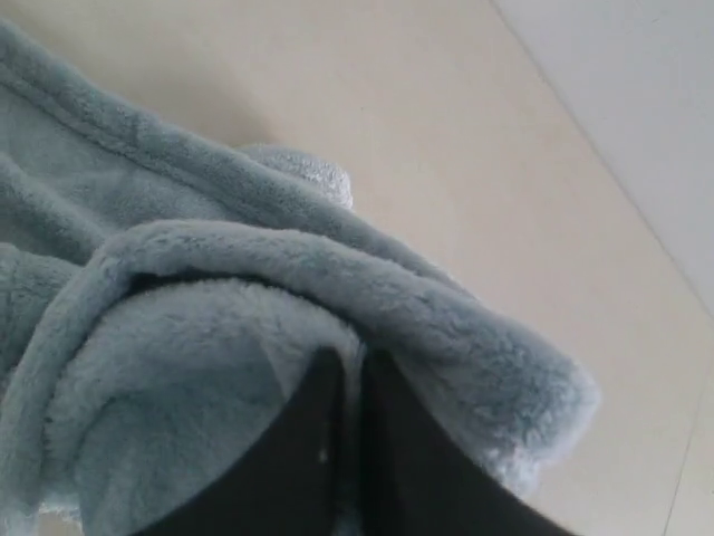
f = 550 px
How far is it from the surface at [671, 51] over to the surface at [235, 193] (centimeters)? roughly 33.0 centimeters
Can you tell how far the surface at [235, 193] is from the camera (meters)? roughly 0.254 meters
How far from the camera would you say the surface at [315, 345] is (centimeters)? roughly 11.9 centimeters
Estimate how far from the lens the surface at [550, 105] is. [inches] roughly 19.0 inches
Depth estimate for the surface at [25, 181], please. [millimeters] roughly 232 millimeters
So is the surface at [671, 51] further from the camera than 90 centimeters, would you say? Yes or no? no
